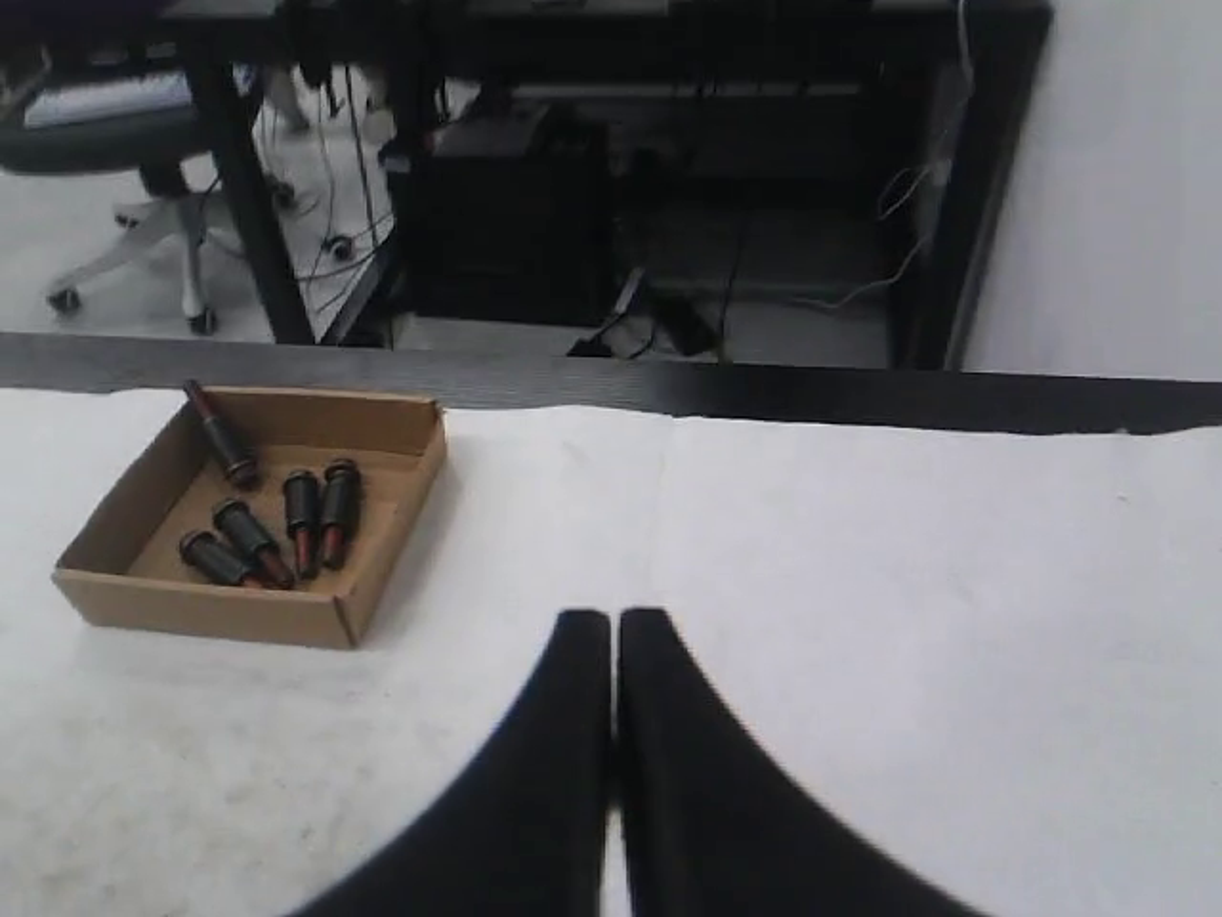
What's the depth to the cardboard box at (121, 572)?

Approximately 0.501 meters

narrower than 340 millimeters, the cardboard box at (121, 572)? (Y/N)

Y

